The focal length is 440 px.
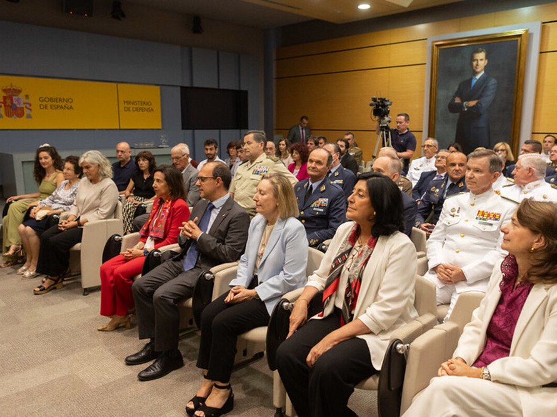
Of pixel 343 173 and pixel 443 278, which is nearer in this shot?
pixel 443 278

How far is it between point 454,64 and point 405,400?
6922 mm

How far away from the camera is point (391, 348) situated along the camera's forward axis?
1731 mm

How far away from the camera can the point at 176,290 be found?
2784 mm

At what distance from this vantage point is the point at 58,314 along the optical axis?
12.1 ft

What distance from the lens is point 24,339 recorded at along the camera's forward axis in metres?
3.28

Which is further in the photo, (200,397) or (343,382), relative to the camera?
(200,397)

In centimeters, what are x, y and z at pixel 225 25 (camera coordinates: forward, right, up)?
(1024, -123, 424)

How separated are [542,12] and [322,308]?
6.67 metres

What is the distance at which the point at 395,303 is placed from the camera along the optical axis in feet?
6.32

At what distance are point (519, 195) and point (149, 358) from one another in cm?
284

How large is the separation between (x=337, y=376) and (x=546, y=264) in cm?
90

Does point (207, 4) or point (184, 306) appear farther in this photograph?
point (207, 4)

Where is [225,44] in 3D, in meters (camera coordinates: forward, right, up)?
(10.32, -1.22, 3.82)

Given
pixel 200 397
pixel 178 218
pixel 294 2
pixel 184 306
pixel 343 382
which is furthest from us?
pixel 294 2

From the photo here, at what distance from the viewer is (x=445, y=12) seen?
7.64m

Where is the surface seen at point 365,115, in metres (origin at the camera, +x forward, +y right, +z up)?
(9.00, 1.78, 1.90)

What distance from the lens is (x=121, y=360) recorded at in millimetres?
2968

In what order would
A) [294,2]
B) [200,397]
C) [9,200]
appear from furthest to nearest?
[294,2] → [9,200] → [200,397]

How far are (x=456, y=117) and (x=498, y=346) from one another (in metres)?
6.55

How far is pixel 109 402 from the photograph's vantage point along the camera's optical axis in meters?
2.50

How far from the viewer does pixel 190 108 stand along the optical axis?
9684 mm

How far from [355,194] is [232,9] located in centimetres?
826
